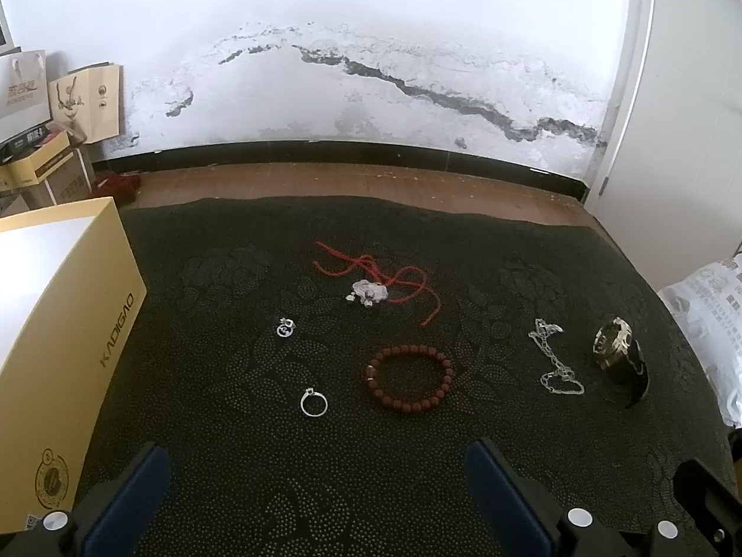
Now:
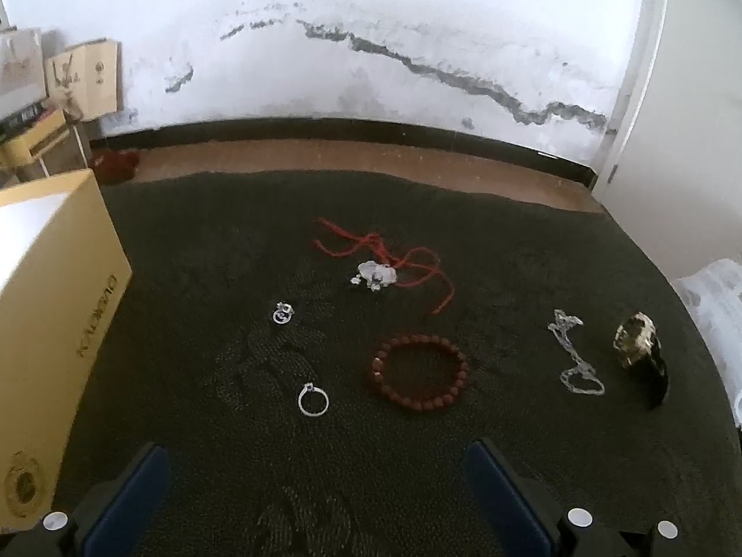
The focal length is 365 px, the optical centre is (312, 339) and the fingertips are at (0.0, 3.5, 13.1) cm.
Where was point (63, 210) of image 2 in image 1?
[88, 234]
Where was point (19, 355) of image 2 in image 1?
[50, 362]
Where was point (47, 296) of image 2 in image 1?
[75, 311]
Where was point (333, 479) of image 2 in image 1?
[332, 473]
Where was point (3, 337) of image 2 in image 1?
[38, 346]
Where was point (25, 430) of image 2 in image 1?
[52, 430]
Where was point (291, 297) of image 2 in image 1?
[294, 312]
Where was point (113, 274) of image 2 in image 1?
[131, 292]
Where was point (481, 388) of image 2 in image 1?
[467, 392]
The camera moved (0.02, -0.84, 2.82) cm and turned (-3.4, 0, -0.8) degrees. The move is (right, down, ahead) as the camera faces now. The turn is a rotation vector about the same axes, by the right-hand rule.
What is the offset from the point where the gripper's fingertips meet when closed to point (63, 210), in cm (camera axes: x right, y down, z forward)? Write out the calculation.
Match in image 1: (88, 234)
Lens distortion: too large to triangulate
Depth: about 18.3 cm
Right of the camera: about -16.0 cm
Down from the camera: about -8.3 cm
From the fingertips = (right, down, depth) - fingertips = (-16.0, -8.3, 18.3) - (0.0, 3.5, 13.1) = (-16.0, -11.8, 5.2) cm
Would the fingertips close on that exact spot? no
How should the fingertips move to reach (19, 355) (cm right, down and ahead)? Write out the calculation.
Match in image 1: (50, 362)
Lens distortion: too large to triangulate
Depth: about 15.4 cm
Right of the camera: about -16.4 cm
Down from the camera: about 0.9 cm
From the fingertips = (right, down, depth) - fingertips = (-16.4, 0.9, 15.4) - (0.0, 3.5, 13.1) = (-16.4, -2.6, 2.3) cm
Would the fingertips close on that exact spot? no
